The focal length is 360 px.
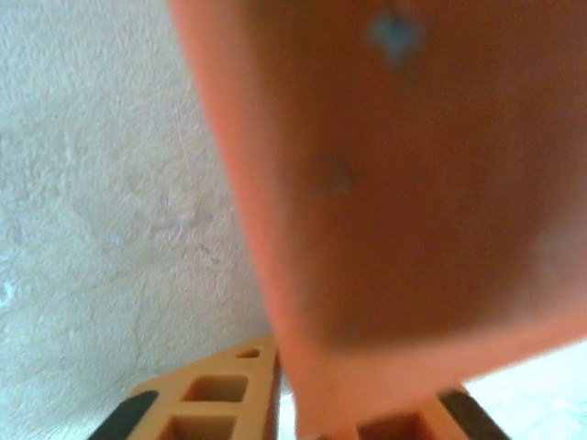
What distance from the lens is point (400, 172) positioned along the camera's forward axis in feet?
0.283

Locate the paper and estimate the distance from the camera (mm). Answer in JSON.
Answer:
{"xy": [413, 183], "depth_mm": 87}

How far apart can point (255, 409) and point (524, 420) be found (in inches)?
4.01

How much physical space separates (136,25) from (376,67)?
0.174 ft

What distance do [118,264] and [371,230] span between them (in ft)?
0.201

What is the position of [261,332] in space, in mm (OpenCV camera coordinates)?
(-7, 30, 95)

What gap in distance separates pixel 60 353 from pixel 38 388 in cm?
1.1

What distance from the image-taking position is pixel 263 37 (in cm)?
7.5

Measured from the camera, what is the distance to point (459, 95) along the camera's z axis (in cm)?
8.6

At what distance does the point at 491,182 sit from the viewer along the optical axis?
9.1cm

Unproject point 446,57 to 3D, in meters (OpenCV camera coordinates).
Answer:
(0.037, -0.038, 0.084)

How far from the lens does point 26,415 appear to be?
90mm

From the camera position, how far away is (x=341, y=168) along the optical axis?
0.272 feet

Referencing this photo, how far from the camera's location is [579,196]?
0.096 metres

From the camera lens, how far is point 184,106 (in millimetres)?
80
